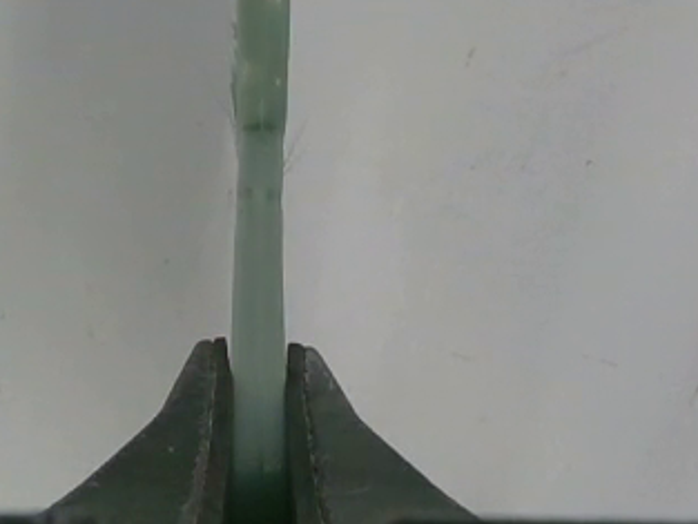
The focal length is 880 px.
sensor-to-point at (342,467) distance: 91mm.
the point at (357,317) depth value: 382mm.
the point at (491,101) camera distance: 375mm.
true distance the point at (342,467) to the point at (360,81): 297mm.
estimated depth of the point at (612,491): 398mm.
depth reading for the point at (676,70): 378mm.
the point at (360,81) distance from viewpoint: 370mm.
